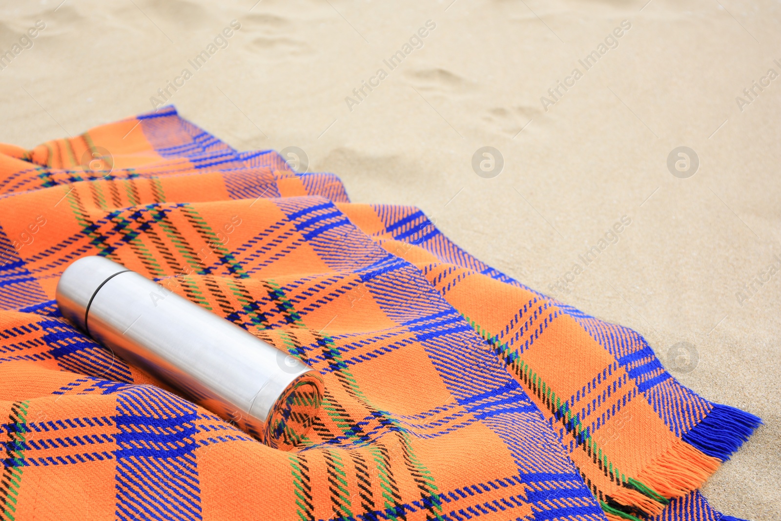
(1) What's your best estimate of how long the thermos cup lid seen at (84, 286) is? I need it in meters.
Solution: 0.064 metres
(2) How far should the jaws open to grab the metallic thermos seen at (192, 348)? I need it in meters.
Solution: 0.068 metres
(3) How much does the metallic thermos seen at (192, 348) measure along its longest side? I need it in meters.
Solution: 0.239 metres
